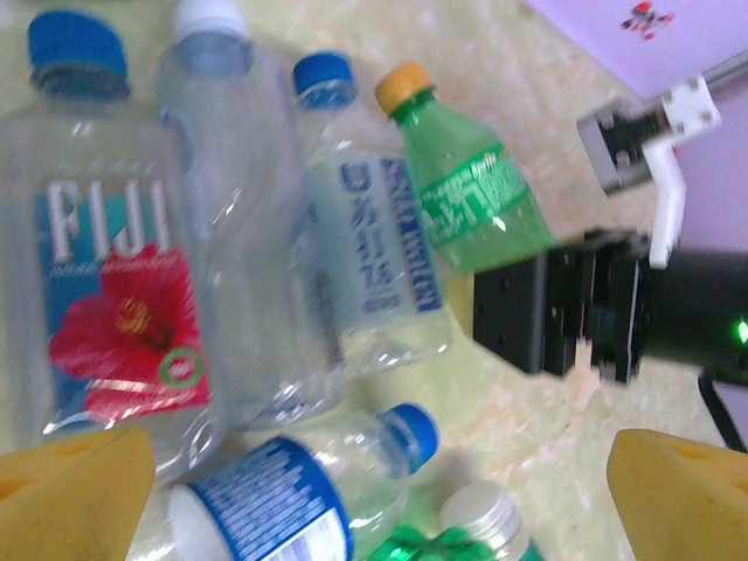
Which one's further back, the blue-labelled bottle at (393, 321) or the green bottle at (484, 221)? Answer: The green bottle.
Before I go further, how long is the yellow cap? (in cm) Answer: 3.1 cm.
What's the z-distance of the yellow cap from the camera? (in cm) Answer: 24.8 cm.
